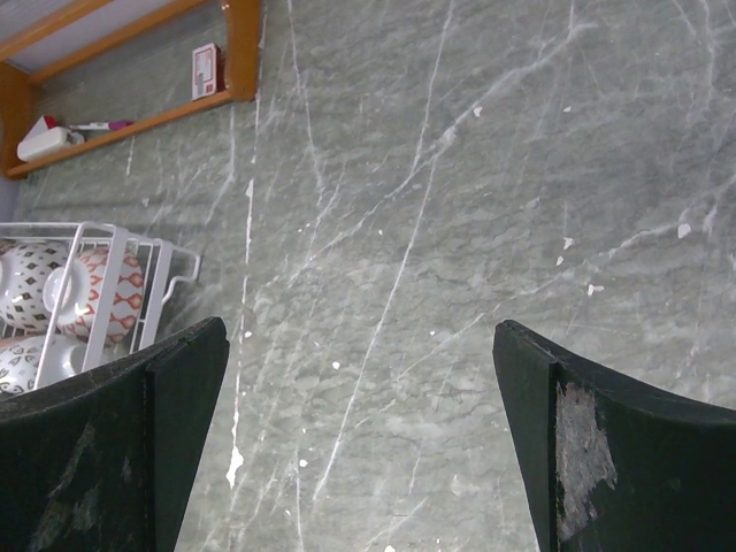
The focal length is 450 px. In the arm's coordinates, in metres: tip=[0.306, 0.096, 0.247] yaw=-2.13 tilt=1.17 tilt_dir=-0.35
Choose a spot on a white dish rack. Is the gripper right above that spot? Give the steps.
White dish rack: at (159, 258)
Spot straight below the gripper: (507, 358)
Offset right in the picture ≈ -0.337 m
Offset up in the picture ≈ 0.107 m
Picture right, in the arm's axes = (cos(yaw), sin(yaw)) = (cos(-2.13), sin(-2.13)) = (-0.531, -0.848)
Picture up, in the arm's axes = (-sin(yaw), cos(yaw)) = (0.848, -0.531)
Move = offset right * picture right + offset up * picture up = -0.337 * (-0.531, -0.848) + 0.107 * (0.848, -0.531) = (0.270, 0.229) m
New position = tip + move = (0.306, 0.096) + (0.270, 0.229) = (0.576, 0.325) m
Distance to move = sqrt(0.270^2 + 0.229^2) = 0.354 m
Lined up (within 0.02 m)? 0.354 >= 0.02, so no
